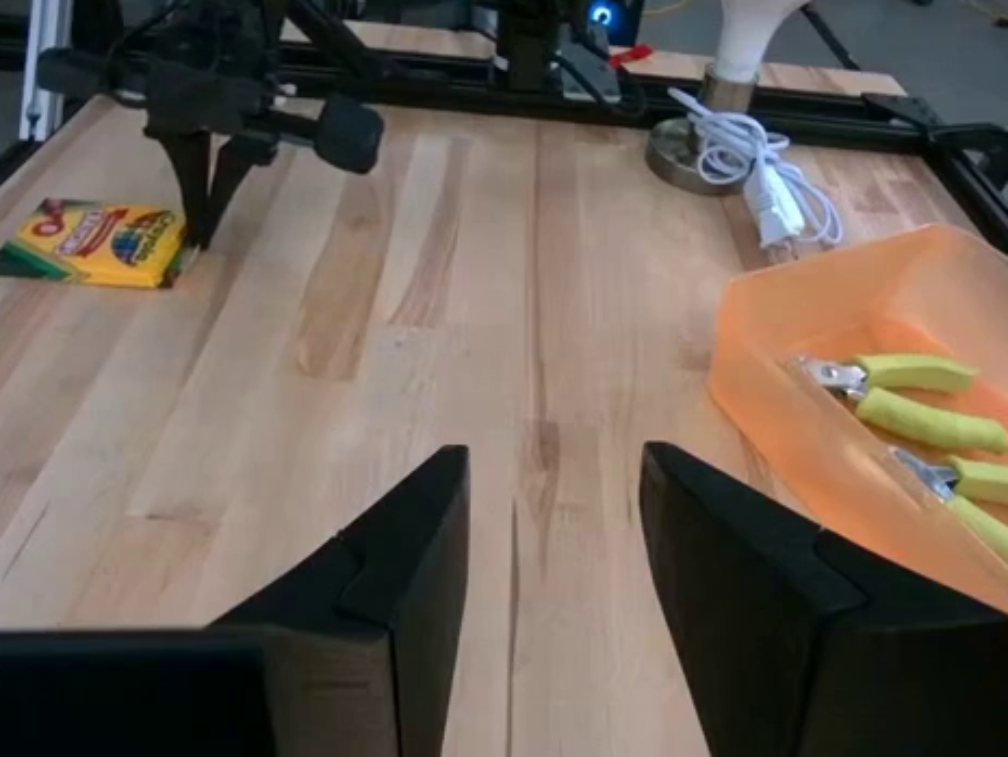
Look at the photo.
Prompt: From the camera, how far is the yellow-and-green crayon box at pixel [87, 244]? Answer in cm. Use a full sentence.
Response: The range from the camera to the yellow-and-green crayon box at pixel [87, 244] is 43 cm.

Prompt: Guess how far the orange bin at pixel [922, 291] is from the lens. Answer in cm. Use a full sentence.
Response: Looking through the camera, the orange bin at pixel [922, 291] is about 44 cm away.

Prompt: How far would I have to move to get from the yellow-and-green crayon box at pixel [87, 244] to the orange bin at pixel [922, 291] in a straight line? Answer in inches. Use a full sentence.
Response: distance from the yellow-and-green crayon box at pixel [87, 244] to the orange bin at pixel [922, 291] is roughly 20 in

